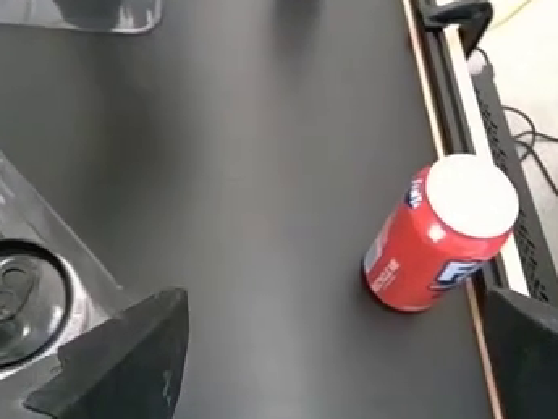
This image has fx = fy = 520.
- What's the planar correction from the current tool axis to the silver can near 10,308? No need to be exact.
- Left: 12 cm, down: 5 cm.
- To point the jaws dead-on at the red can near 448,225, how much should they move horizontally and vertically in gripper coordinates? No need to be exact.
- Right: 8 cm, down: 5 cm.
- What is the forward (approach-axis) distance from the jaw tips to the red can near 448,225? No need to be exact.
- 17 cm.
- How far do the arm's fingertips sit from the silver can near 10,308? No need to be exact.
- 15 cm.
